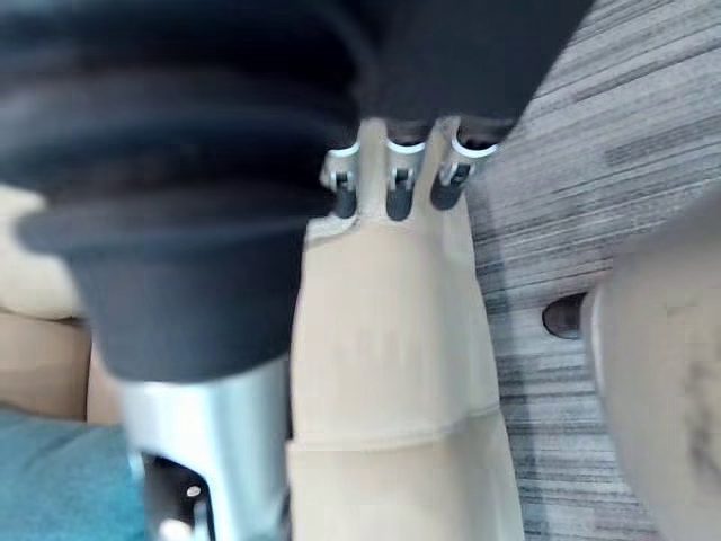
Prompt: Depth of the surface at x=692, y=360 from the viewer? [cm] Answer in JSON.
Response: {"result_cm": 12.2}

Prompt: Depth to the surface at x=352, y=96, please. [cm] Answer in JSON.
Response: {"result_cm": 6.0}

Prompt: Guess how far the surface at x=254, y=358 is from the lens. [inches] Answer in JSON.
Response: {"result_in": 2.8}

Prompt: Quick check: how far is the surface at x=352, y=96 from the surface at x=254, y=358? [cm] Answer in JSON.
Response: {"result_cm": 5.5}

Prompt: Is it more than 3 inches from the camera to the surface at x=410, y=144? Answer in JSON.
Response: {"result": true}

